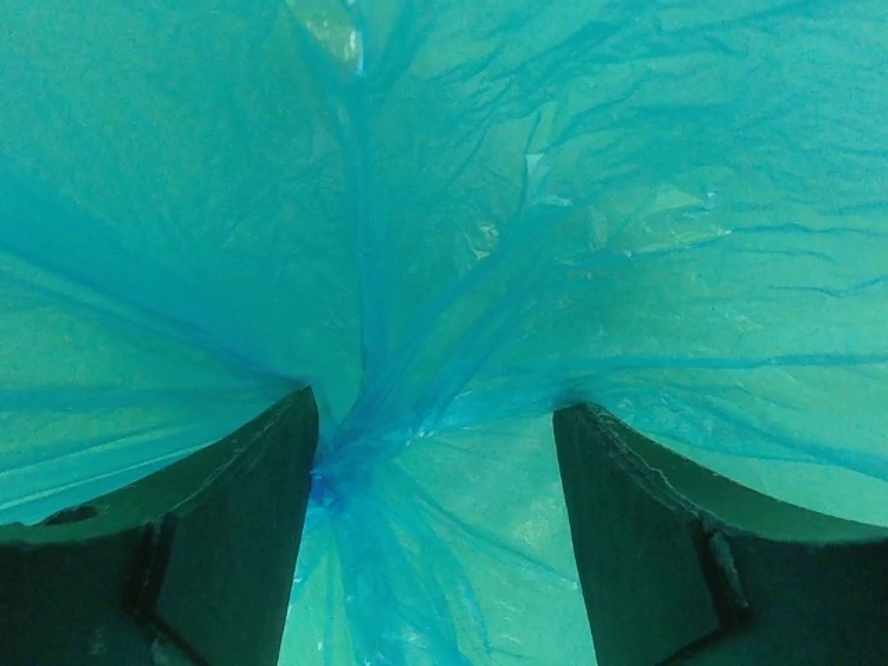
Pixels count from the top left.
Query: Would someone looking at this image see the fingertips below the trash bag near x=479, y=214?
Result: Yes.
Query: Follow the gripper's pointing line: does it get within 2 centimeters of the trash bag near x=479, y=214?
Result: No.
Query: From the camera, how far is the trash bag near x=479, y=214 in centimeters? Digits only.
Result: 14.3
